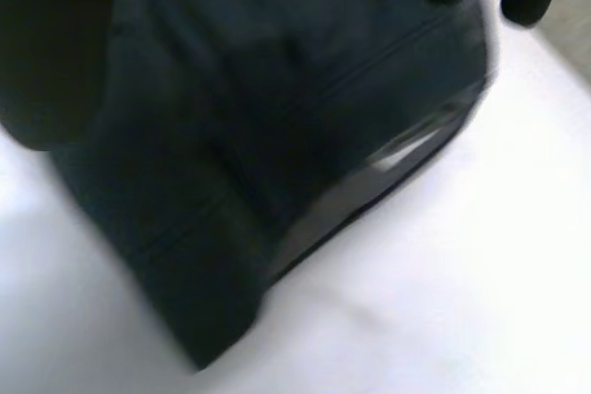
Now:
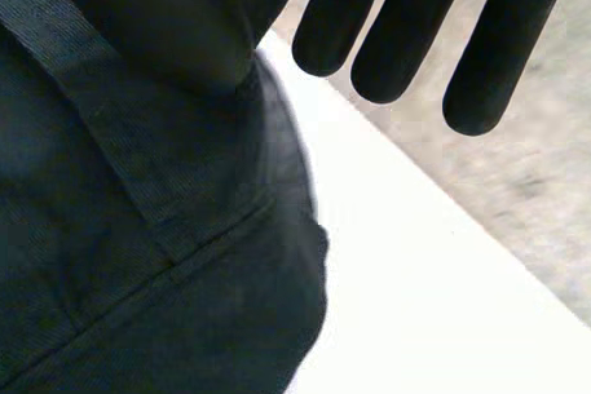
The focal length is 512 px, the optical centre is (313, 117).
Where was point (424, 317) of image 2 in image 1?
[555, 157]
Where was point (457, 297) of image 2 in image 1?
[582, 151]
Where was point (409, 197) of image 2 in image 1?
[544, 67]
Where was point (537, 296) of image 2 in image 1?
out of view
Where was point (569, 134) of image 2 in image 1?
out of view
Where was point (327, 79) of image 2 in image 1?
out of view
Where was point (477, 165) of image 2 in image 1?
out of view
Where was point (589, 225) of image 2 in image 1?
out of view
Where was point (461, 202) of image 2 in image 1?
out of view
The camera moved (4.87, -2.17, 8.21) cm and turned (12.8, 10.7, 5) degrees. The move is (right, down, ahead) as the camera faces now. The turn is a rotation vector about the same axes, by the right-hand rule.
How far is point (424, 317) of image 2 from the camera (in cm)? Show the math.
Same point in image 1: (555, 157)
Lens distortion: small
Corrected for the turn = (555, 157) rotated by (-12.8, -10.7, -5) degrees = (460, 252)
Shift in y = 252 - 317 = -65 px
Pixels from centre = 252 - 117 = 135 px
Depth = (focal length × move down - pixels from centre × move ahead) / shift = (512 × (-2.17) - 135 × 8.21) / (-65) = (-1111.04 - 1108.35) / (-65) = -2219.39 / (-65) = 34.1 cm
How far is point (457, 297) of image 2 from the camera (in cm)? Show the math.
Same point in image 1: (582, 151)
Lens distortion: small
Corrected for the turn = (582, 151) rotated by (-12.8, -10.7, -5) degrees = (483, 243)
Shift in y = 243 - 297 = -54 px
Pixels from centre = 243 - 117 = 126 px
Depth = (focal length × move down - pixels from centre × move ahead) / shift = (512 × (-2.17) - 126 × 8.21) / (-54) = (-1111.04 - 1034.46) / (-54) = -2145.5 / (-54) = 39.7 cm
